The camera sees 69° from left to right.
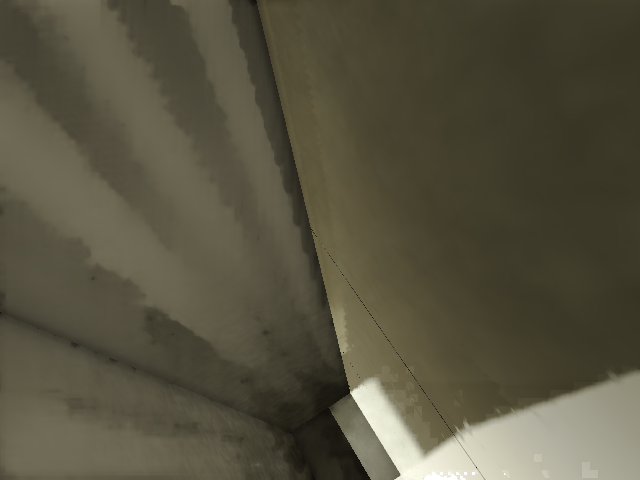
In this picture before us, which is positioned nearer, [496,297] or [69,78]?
[496,297]

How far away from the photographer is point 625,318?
143 millimetres

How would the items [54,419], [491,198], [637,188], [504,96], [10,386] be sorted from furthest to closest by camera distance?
[54,419], [10,386], [491,198], [504,96], [637,188]

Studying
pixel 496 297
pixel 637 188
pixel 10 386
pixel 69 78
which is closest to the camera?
pixel 637 188

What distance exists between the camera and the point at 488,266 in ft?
0.68

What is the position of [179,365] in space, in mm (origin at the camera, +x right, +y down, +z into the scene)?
(-213, 191, 709)

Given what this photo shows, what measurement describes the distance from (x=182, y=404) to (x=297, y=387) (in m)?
0.60

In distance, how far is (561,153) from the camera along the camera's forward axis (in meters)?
0.13

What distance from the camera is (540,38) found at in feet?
0.38

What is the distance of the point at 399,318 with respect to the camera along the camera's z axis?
0.42 meters

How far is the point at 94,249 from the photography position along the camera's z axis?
0.40 m

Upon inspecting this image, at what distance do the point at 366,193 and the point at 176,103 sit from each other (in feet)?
0.49

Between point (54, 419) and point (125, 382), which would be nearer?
point (54, 419)

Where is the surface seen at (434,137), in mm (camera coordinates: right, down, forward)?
(46, -41, 189)

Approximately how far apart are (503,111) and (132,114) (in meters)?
0.26

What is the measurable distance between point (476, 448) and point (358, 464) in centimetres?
157.7

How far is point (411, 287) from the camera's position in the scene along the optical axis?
1.086 ft

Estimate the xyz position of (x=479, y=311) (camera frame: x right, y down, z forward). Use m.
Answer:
(0.083, 0.037, 0.243)

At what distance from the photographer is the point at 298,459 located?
1.68 meters

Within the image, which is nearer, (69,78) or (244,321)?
(69,78)

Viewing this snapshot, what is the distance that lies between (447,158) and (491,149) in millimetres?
31

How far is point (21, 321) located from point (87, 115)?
232mm

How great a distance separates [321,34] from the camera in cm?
23.6
